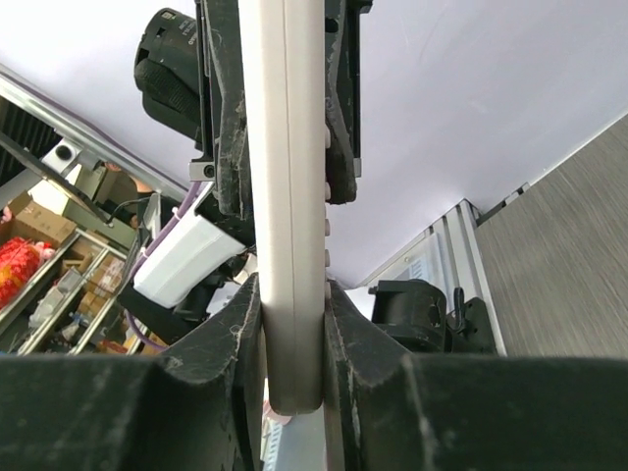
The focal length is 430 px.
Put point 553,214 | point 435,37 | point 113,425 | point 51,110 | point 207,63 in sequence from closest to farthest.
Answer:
1. point 113,425
2. point 207,63
3. point 553,214
4. point 435,37
5. point 51,110

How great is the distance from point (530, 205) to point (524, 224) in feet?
0.098

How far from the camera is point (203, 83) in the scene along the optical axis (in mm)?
198

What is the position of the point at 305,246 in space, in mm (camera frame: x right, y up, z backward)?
(-2, -3, -105)

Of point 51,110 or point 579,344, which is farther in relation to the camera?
point 51,110

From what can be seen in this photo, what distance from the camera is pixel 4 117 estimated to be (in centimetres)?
318.4

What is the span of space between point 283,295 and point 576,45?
60.2 cm

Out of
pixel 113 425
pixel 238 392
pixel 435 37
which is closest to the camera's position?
pixel 113 425

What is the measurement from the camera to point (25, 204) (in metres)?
3.813

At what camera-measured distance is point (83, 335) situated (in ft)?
11.901

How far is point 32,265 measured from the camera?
142.58 inches

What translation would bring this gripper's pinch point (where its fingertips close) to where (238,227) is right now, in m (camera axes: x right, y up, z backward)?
(-0.051, 0.024, -0.178)

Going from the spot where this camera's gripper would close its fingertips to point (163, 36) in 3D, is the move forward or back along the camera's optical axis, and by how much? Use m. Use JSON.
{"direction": "forward", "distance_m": 0.100}

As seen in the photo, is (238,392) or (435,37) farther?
(435,37)

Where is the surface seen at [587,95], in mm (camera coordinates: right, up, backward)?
(366, 188, -574)

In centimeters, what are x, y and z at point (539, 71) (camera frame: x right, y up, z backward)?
(29.6, 21.6, -56.1)

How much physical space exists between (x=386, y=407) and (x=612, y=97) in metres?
0.682

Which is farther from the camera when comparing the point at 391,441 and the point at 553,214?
the point at 553,214

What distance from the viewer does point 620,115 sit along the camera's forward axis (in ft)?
1.829

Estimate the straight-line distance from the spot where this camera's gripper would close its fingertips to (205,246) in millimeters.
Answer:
233

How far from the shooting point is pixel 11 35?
618 mm

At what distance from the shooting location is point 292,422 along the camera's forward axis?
0.760 metres

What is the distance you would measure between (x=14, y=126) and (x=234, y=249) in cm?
374.8

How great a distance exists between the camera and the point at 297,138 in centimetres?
9.6

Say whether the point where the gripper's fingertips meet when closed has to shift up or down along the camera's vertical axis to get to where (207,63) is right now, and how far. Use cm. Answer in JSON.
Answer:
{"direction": "up", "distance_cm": 9.5}

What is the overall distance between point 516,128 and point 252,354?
632mm

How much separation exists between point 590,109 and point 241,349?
66.4 centimetres
